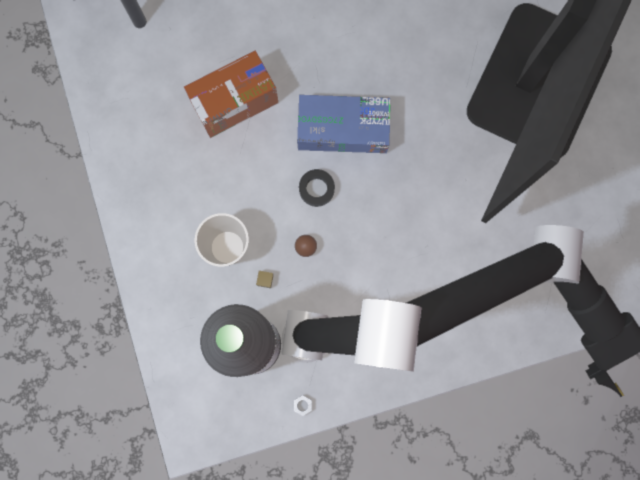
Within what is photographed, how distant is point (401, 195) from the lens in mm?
1240

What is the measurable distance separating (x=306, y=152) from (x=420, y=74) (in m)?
0.219

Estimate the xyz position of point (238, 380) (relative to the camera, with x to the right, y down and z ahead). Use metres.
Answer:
(-0.121, 0.209, 1.197)

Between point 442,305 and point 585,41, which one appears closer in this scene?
point 442,305

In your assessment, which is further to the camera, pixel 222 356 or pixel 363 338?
pixel 222 356

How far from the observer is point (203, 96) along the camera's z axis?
3.898ft

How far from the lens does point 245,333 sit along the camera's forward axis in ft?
3.037

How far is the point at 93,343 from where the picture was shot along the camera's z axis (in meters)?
1.993

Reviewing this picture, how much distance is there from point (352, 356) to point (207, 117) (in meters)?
0.414

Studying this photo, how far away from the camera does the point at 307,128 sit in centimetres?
120.5

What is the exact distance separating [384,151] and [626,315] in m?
0.443

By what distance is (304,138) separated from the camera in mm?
1202

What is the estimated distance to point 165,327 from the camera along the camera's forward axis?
1.209m

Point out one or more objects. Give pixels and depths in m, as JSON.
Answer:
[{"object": "cube", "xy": [264, 279], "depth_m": 1.198}, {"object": "box", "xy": [343, 124], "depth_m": 1.206}]

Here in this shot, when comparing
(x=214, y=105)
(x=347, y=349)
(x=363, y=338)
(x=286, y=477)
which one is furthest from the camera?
(x=286, y=477)

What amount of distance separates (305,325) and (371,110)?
38.2cm

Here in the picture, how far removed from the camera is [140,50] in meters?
1.275

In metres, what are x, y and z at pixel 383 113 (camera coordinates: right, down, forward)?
(0.095, -0.190, 1.209)
